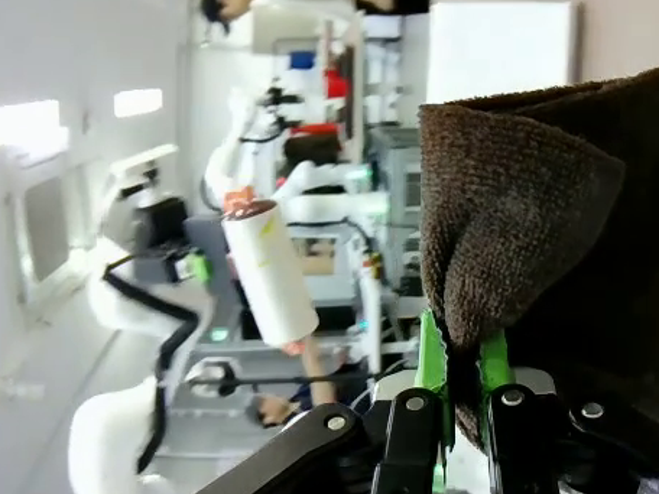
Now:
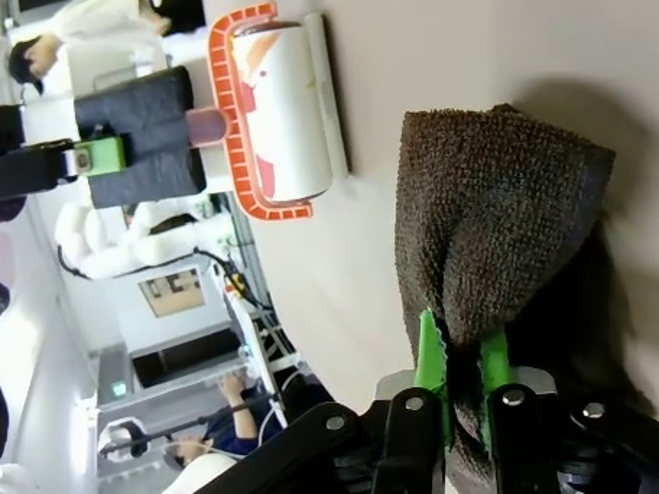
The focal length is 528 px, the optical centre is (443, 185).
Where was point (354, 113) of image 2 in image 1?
hidden
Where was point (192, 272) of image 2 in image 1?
[332, 240]
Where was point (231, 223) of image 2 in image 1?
[387, 202]
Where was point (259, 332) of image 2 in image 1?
[380, 314]
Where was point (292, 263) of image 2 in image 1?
hidden
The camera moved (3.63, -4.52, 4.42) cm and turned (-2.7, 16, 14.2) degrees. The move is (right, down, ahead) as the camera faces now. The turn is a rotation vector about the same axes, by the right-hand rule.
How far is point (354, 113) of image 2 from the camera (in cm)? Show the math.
Match in image 1: hidden, so can't triangulate
Estimated depth ≈ 31.4 cm
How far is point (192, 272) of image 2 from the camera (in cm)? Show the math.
Match in image 1: (332, 240)
Lens distortion: too large to triangulate
Estimated depth ≈ 261.2 cm
